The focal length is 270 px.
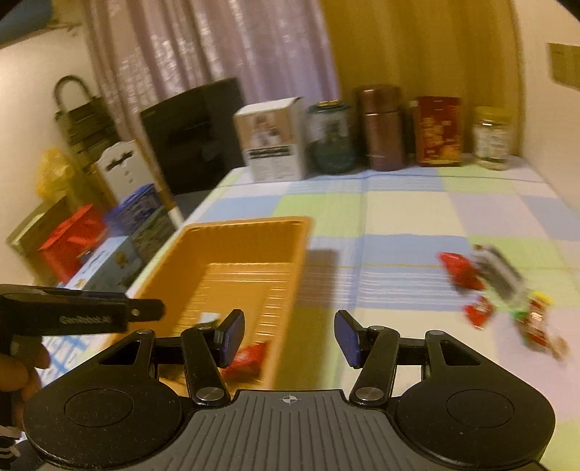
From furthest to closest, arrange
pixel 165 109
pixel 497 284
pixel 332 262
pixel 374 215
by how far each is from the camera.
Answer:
pixel 165 109 → pixel 374 215 → pixel 332 262 → pixel 497 284

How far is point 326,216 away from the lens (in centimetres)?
48.9

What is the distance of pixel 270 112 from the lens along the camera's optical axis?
53.1 centimetres

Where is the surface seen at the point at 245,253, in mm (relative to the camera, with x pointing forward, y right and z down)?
(416, -66, 5)

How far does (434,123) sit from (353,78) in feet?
0.722

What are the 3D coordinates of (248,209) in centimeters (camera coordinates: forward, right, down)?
(56.3, -8.4, -8.5)

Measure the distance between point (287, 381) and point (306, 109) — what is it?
0.565m

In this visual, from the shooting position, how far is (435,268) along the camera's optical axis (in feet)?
1.066

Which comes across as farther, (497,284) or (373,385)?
(497,284)

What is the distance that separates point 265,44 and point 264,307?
1.496 meters

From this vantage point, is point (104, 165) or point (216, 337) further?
point (104, 165)

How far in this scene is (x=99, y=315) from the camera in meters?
0.125

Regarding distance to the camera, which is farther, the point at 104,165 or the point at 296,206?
the point at 104,165

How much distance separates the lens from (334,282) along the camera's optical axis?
0.355 metres

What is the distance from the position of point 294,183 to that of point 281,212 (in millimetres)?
124

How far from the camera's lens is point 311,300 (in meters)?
0.340

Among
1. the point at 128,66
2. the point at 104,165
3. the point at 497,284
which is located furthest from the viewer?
the point at 128,66

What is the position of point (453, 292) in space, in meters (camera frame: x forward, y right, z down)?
(0.287, 0.203, 0.052)

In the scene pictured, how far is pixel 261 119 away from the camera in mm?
548

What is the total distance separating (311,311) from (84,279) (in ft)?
2.358

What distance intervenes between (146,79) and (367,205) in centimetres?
183.7

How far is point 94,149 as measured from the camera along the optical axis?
1621 mm

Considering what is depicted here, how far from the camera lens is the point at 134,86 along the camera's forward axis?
58.20 inches
